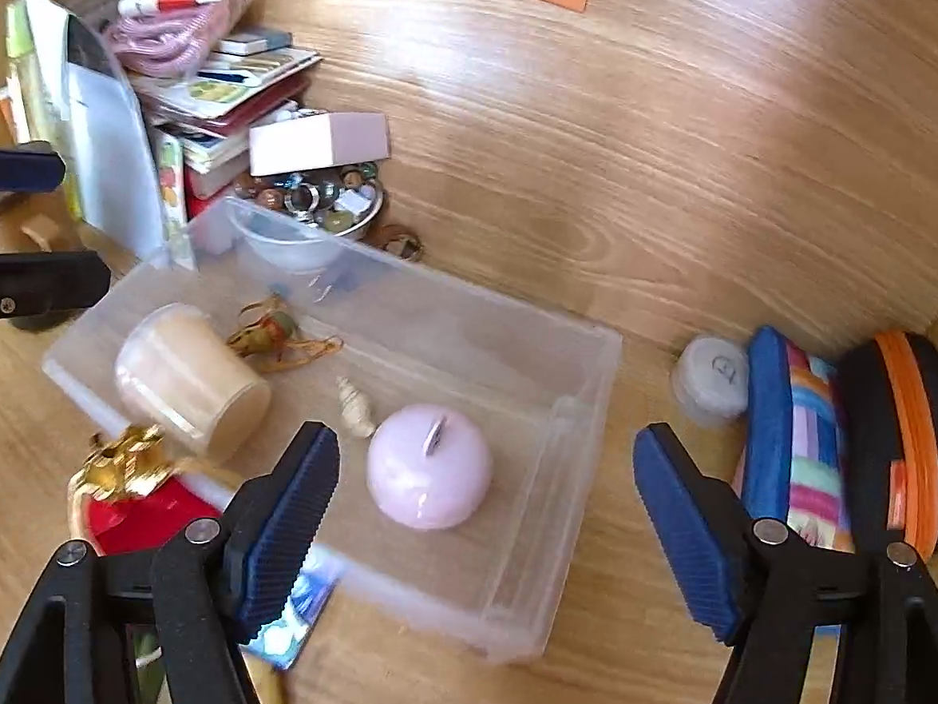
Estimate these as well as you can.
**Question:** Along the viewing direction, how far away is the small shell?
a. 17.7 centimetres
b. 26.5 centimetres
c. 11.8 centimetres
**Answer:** b. 26.5 centimetres

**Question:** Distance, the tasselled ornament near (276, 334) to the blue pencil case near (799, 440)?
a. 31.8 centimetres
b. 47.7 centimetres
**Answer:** a. 31.8 centimetres

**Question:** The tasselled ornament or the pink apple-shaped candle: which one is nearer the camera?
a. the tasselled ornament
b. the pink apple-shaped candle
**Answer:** b. the pink apple-shaped candle

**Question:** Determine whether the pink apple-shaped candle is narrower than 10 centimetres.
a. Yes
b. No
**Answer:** a. Yes

